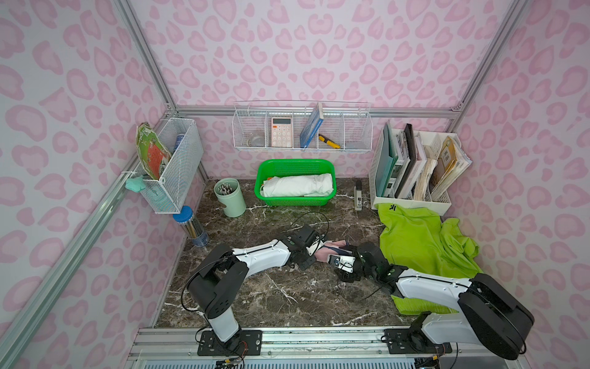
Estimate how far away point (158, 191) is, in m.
0.738
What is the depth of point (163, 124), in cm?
87.5
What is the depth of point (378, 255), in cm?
67.5
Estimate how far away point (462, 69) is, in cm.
86.0
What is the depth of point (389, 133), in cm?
95.9
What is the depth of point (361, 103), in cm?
96.6
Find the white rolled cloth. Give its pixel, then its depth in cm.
(317, 185), 102.5 cm
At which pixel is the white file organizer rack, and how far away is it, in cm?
(408, 168), 91.4 cm
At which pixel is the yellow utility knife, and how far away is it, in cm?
(330, 142), 99.3 cm
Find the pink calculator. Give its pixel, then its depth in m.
(281, 128), 0.961 m
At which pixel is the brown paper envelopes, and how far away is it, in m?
(452, 162), 0.929 m
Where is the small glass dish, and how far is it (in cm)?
(257, 140), 95.5 cm
